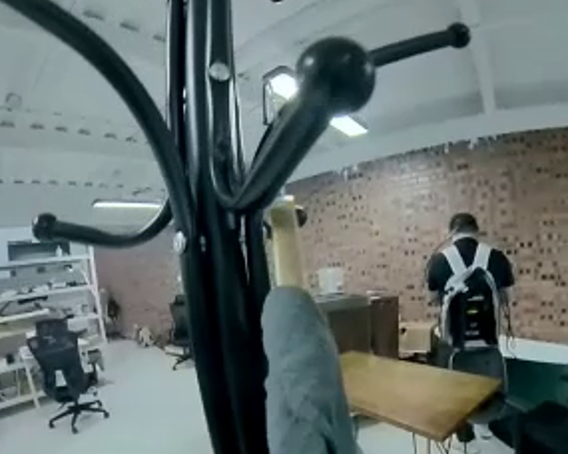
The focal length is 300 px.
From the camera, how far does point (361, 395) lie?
3.732ft

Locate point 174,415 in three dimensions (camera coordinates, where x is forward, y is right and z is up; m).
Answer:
(2.559, -1.164, -1.836)

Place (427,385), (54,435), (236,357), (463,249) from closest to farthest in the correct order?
(236,357) < (427,385) < (463,249) < (54,435)

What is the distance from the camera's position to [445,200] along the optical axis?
2.779 m

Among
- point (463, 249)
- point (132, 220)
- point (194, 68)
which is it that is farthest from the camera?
point (132, 220)

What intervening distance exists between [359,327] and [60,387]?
2.911 m

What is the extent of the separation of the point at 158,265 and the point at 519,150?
19.439ft

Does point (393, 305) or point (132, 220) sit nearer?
point (393, 305)

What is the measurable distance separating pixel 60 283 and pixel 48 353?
1514 mm

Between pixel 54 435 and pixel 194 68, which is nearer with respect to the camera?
pixel 194 68

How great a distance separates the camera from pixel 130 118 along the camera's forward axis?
2797mm

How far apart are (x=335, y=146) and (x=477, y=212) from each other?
1712mm

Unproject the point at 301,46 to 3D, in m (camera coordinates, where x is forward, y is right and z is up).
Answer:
(2.170, 0.112, 1.323)

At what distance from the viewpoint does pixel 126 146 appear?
3240 mm

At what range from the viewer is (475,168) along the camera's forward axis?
2625mm

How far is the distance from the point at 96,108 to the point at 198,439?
3000 mm

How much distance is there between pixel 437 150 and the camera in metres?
2.868

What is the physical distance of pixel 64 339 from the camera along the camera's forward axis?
102.10 inches

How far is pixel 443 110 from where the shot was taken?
2.821 metres

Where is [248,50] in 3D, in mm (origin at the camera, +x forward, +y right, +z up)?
(2169, -263, 1286)

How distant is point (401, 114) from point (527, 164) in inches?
51.77

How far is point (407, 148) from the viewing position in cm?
302.6

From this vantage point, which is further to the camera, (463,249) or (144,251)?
(144,251)
